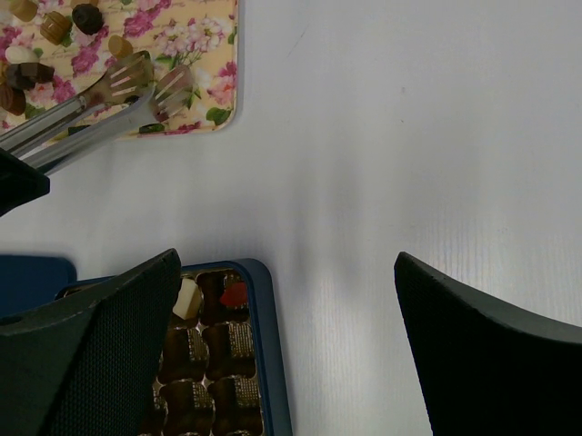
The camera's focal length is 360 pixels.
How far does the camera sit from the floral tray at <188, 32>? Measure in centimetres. 35.8 centimeters
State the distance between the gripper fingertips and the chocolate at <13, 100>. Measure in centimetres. 41.0 centimeters
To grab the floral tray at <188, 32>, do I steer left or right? Left
